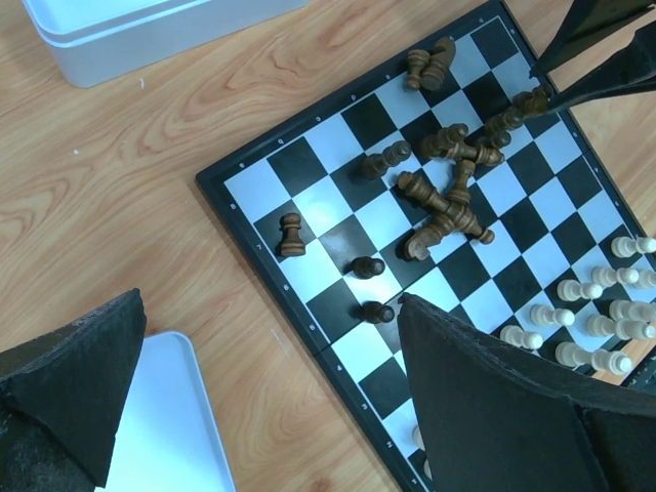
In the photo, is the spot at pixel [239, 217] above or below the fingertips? above
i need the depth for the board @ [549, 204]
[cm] approximately 33.8 centimetres
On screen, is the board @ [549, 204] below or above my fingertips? above
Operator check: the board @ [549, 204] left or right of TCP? right
